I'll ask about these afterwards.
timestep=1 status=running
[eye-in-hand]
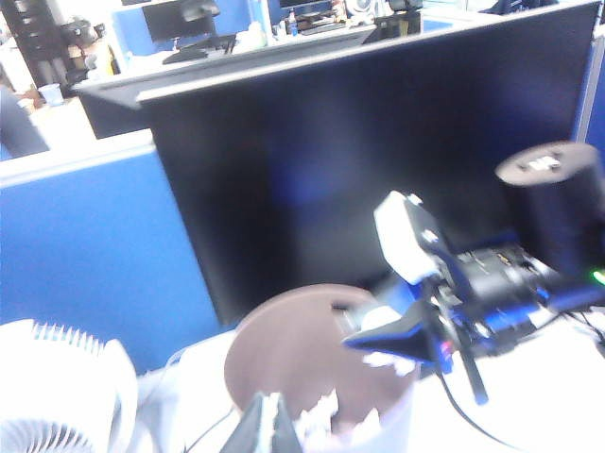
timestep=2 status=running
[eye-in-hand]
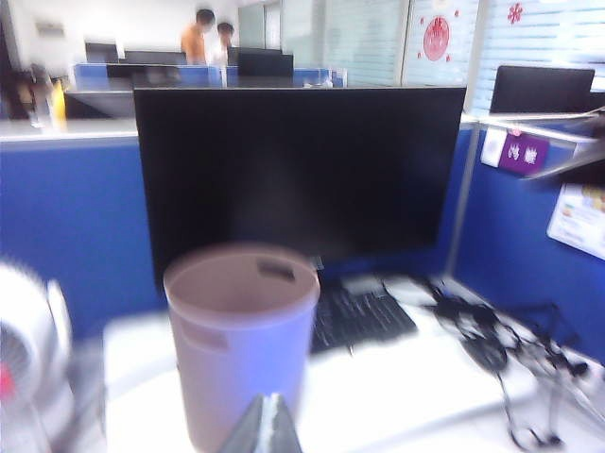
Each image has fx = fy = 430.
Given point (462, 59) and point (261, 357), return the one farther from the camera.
Probably point (462, 59).
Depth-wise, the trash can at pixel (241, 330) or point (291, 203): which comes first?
The trash can at pixel (241, 330) is the nearer one.
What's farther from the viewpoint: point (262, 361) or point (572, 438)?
Point (572, 438) is farther.
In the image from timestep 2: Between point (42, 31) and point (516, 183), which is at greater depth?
Point (42, 31) is deeper.
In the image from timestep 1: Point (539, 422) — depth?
I'd say 61.3 cm.
